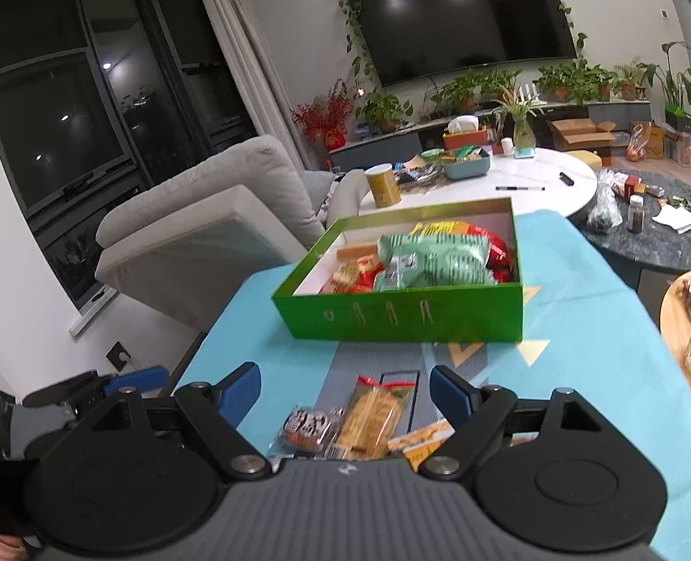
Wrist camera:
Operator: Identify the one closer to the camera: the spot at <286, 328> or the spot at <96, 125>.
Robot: The spot at <286, 328> is nearer the lens.
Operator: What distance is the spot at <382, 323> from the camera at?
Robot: It's about 32.2 cm away.
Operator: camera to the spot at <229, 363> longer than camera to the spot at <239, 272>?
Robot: No.
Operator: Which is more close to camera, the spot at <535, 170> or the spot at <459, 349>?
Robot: The spot at <459, 349> is nearer the lens.
